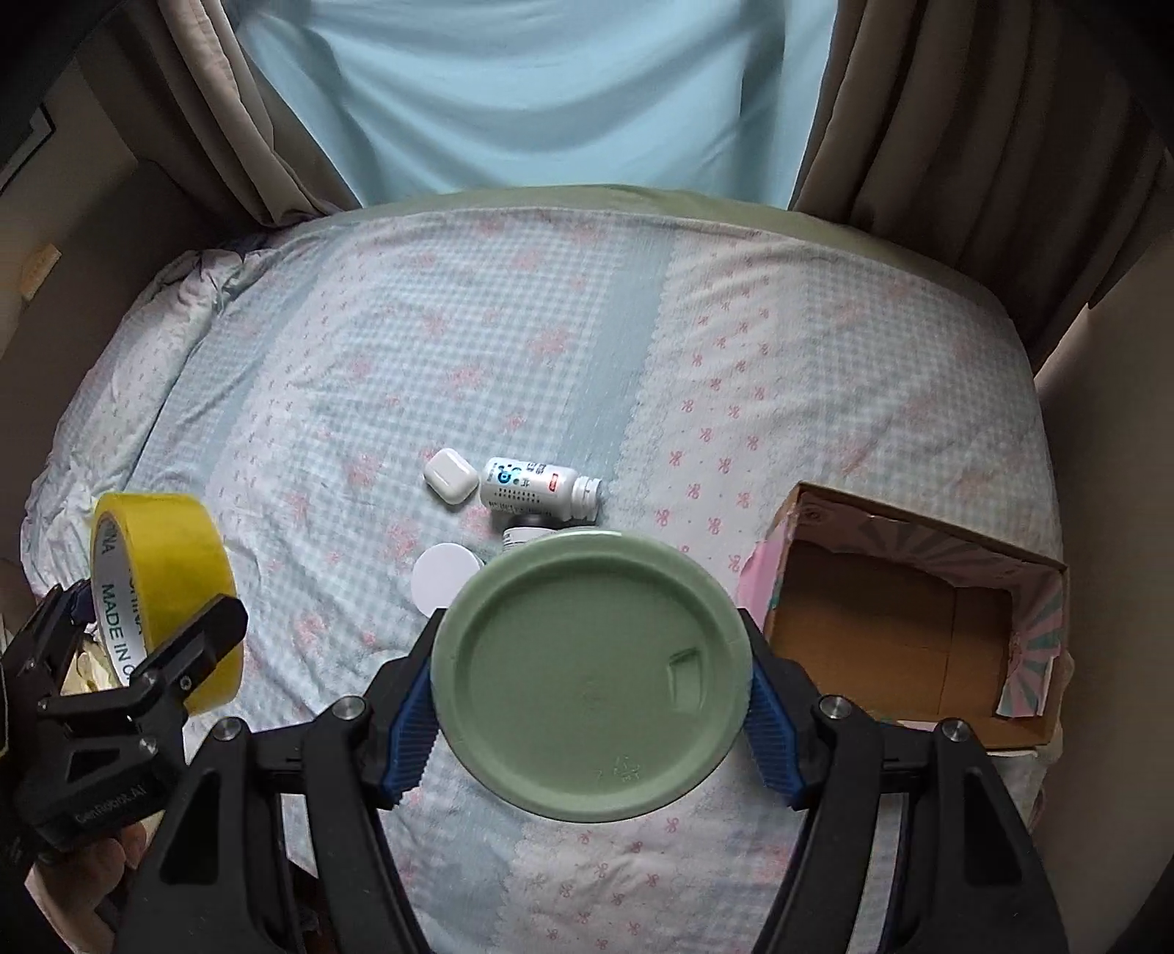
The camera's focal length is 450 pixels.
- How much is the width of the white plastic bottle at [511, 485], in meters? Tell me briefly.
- The white plastic bottle at [511, 485] is approximately 0.044 m in width.
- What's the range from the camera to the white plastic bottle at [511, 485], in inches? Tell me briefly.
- The white plastic bottle at [511, 485] appears at a camera distance of 15.6 in.
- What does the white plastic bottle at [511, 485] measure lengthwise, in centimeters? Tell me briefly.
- Measured along its longest side, the white plastic bottle at [511, 485] is about 10.6 cm.
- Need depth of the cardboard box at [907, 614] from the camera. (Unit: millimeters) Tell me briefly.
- The distance between the lens and the cardboard box at [907, 614] is 333 mm.
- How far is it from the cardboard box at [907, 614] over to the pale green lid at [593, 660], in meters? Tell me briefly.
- Straight-line distance, the cardboard box at [907, 614] to the pale green lid at [593, 660]: 0.394 m.
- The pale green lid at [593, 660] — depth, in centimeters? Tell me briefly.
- Along the camera's viewing axis, the pale green lid at [593, 660] is 8.5 cm out.
